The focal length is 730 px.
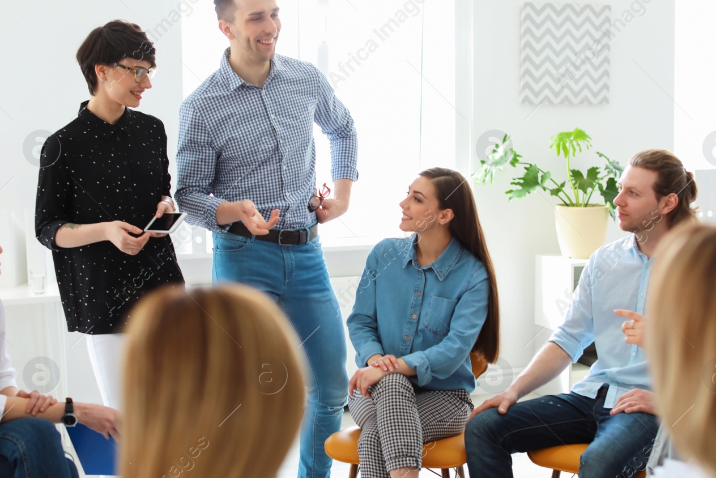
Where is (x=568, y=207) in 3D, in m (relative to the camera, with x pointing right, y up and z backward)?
(1.17, 0.17, -4.07)

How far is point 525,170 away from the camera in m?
4.24

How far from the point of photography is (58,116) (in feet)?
11.8

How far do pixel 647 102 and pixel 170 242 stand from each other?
11.1ft

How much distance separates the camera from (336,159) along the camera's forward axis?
9.61 ft

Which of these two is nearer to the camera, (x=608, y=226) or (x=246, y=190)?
(x=246, y=190)

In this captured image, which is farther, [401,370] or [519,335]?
[519,335]

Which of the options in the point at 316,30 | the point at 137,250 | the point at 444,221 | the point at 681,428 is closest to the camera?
the point at 681,428

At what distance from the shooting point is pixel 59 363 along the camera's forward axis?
3494 millimetres

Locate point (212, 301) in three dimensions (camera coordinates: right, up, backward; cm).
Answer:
(-16, -7, -83)

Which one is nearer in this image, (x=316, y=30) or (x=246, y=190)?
(x=246, y=190)

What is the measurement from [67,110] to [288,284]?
1730mm

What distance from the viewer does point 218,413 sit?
0.79 meters

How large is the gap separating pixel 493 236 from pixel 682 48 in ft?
6.27

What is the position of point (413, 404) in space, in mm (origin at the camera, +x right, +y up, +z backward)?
(168, -502, -2221)

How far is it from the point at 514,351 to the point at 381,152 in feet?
4.76

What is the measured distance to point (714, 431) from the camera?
0.94 metres

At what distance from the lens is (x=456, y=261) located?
2.50 meters

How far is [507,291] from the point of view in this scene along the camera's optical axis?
4.41 meters

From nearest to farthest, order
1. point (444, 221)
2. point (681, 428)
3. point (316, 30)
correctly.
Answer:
point (681, 428) → point (444, 221) → point (316, 30)

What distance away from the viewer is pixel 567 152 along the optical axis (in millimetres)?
4083

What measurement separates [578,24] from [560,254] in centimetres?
138

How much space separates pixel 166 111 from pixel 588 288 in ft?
7.72
